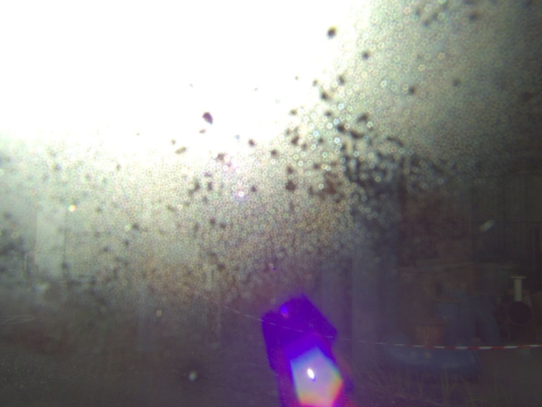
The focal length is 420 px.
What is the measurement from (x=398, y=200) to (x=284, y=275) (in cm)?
349

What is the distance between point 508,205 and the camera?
1649cm

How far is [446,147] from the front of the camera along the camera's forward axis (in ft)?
47.6

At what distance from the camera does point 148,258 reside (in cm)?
728

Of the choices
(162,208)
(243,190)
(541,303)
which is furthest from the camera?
(243,190)

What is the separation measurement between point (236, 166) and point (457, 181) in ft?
30.2

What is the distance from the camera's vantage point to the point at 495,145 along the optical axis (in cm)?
1394

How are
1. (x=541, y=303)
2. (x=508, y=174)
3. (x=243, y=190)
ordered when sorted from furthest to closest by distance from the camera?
1. (x=508, y=174)
2. (x=243, y=190)
3. (x=541, y=303)

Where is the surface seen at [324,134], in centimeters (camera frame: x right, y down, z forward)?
(174, -214, 1400)

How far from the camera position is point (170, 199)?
939 centimetres

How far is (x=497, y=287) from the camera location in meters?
8.10

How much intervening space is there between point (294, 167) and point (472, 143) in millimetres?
6971

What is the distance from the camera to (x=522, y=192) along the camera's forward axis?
16.3m

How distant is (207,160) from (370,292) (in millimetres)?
14161

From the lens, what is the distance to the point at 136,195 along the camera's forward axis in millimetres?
7327

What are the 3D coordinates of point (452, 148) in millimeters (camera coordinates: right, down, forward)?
(6073, -1761, 14553)

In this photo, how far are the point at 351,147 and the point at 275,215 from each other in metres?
3.96

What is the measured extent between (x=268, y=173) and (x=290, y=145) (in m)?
4.34

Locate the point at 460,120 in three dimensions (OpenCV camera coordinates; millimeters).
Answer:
(5301, -2214, 12200)

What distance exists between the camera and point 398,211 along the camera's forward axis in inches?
205

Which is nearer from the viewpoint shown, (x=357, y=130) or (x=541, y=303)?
(x=541, y=303)

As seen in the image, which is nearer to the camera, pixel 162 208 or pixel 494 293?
pixel 494 293

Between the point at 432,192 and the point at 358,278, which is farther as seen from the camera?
the point at 432,192
